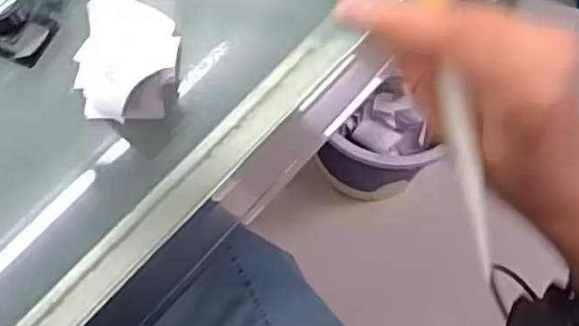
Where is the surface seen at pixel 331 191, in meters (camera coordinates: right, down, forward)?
(0.073, 0.050, 1.175)

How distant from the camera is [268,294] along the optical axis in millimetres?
641

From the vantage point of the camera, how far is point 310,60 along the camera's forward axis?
45.5cm

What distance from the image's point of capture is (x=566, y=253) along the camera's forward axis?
0.339 m

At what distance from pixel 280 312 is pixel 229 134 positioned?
0.822ft

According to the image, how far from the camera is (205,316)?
2.027 feet

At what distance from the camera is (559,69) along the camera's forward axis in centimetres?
27.0

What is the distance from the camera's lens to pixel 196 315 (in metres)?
0.618

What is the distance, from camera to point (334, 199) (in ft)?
3.867

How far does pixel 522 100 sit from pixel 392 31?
0.185 feet

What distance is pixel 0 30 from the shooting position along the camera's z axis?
40.2 cm

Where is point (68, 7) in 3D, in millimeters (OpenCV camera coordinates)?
(-160, -113, 459)

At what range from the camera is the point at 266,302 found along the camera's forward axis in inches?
24.97

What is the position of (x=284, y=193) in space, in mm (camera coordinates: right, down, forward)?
(-10, 54, 1194)
